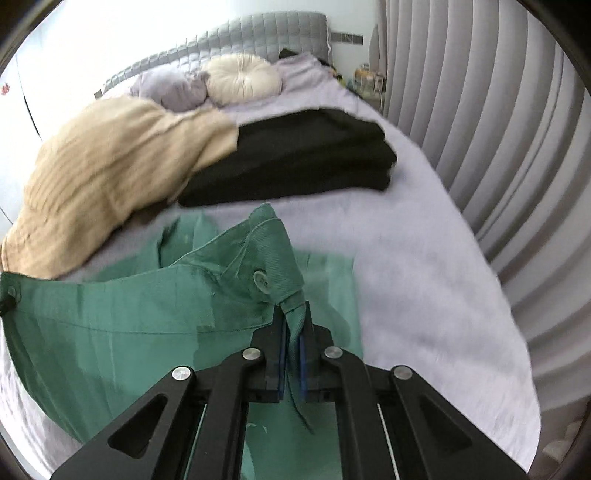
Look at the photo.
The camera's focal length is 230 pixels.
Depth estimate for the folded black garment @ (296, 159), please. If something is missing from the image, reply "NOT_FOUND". About 377 millimetres.
